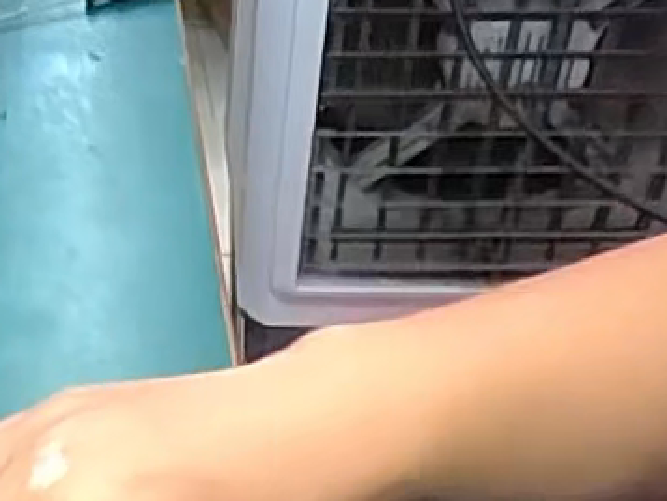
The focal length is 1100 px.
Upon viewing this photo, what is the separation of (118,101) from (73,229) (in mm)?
100

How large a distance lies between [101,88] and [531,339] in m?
0.293

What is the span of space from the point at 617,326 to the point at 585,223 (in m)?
0.574

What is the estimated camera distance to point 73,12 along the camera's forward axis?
2.081 feet

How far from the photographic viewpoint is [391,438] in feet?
1.153

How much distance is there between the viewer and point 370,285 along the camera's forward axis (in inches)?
36.90

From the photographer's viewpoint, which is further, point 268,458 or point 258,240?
point 258,240

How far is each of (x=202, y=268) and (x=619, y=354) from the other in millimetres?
192

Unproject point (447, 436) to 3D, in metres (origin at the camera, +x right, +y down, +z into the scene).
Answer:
(0.035, 0.059, 0.362)

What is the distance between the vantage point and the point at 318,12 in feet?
2.570

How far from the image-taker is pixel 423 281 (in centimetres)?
93.8

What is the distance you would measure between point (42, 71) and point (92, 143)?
75mm

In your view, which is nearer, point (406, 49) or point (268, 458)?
point (268, 458)

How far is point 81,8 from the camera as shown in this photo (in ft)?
2.087

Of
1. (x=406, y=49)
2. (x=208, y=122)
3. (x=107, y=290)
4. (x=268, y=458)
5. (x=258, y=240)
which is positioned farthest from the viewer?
(x=208, y=122)

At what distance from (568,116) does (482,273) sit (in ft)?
0.471

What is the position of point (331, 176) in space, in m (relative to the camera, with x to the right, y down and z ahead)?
(-0.002, -0.058, 0.862)

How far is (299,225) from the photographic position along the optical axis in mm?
902

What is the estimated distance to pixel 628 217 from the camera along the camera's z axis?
37.07 inches

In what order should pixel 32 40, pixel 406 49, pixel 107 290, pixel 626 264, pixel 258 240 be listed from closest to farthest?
pixel 626 264
pixel 107 290
pixel 32 40
pixel 406 49
pixel 258 240

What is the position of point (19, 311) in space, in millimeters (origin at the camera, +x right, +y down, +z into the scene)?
(-136, 27, 465)

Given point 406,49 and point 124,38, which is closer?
point 124,38

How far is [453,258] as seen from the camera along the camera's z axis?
98.1 cm
